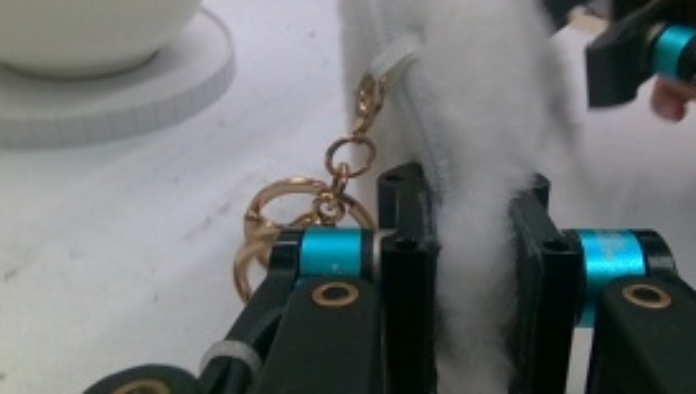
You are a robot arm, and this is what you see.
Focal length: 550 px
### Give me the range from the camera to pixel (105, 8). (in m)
~0.240 metres

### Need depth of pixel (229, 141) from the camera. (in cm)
~27.5 centimetres

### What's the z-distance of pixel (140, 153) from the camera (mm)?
~260 millimetres

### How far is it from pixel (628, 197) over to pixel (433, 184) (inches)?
~8.2 inches

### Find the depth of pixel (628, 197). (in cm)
~27.2 centimetres

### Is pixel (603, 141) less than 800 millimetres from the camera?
Yes

